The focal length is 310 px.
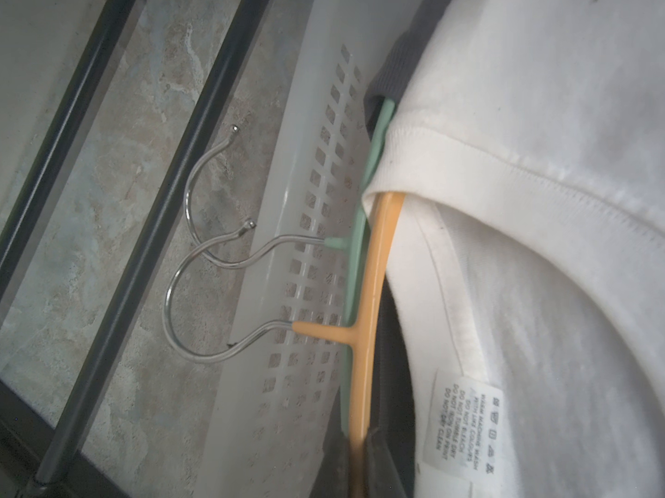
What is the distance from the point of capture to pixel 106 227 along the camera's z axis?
30.9 cm

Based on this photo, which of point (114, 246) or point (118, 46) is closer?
point (114, 246)

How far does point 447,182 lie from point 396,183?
0.057 ft

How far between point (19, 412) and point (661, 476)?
435mm

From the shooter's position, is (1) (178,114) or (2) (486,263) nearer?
(2) (486,263)

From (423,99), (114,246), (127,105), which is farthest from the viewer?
(127,105)

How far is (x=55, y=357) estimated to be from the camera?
30.0 cm

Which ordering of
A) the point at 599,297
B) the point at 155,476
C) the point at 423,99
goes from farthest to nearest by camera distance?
the point at 155,476
the point at 423,99
the point at 599,297

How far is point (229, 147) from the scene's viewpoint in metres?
0.281

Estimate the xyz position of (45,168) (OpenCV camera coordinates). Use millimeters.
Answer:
(-273, -72, 325)

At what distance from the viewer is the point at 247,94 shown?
0.935 ft

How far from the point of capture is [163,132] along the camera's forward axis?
0.310 metres

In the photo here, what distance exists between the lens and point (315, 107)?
5.50 inches

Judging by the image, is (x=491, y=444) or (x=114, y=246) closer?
(x=491, y=444)

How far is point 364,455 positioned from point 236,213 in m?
0.221

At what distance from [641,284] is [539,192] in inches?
1.35

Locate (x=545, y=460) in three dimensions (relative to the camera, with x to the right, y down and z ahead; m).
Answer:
(0.065, 0.060, 0.086)

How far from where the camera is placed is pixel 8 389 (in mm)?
312

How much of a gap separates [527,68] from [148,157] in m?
0.318

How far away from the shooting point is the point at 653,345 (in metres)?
0.072

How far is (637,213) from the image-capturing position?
2.98 inches

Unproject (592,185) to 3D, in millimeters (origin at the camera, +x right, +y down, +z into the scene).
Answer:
(73, -17, 82)

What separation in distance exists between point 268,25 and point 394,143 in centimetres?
25.8
